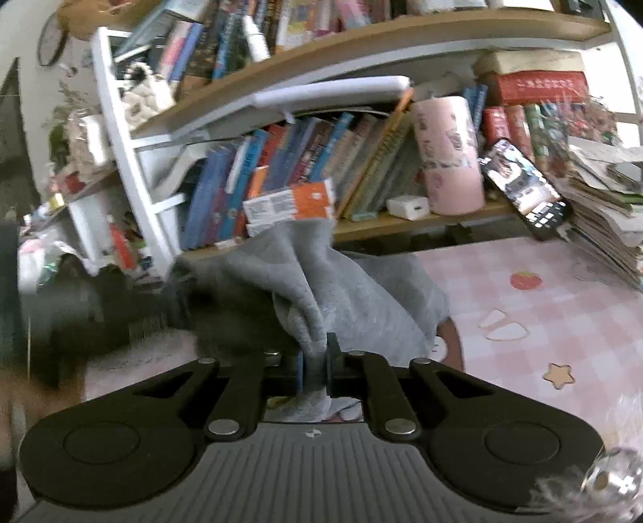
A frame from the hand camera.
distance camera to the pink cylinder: 13.9 inches.
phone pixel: [523, 185]
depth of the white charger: 16.3 inches.
